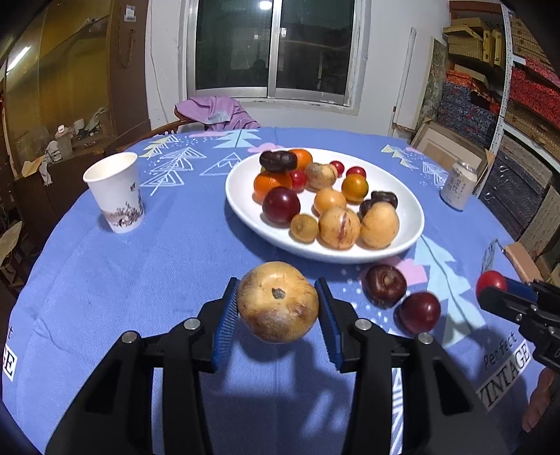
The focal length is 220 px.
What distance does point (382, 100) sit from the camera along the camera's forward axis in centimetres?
116.9

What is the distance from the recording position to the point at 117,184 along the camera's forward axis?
0.181m

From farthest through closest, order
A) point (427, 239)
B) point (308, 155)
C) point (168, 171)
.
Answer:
1. point (168, 171)
2. point (308, 155)
3. point (427, 239)

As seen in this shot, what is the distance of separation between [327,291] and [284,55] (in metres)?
1.511

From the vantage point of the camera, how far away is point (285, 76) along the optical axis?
1.164 meters

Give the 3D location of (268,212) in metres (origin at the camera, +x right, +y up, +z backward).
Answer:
(-0.008, 0.019, -0.221)

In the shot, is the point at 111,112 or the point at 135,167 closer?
the point at 135,167

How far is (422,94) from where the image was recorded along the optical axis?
1.070m

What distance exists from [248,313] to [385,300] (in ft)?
0.424

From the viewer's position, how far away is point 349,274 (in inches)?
7.94

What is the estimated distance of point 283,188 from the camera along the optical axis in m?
0.224

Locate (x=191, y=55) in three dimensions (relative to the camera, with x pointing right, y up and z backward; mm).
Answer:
(-556, 1146, -971)

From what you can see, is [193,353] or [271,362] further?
[271,362]

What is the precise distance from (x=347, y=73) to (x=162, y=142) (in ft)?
4.470

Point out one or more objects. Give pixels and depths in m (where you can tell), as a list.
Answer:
- white plate (242,190): 0.269 m
- paper cup (117,192): 0.186 m
- dark maroon fruit (386,286): 0.169 m
- round tan fruit (277,303): 0.097 m
- red fruit (490,280)
- dark red plum (420,311): 0.138 m

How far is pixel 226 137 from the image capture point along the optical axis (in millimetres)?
473

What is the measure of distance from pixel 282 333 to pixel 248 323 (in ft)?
0.060

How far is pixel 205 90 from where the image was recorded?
3.861ft
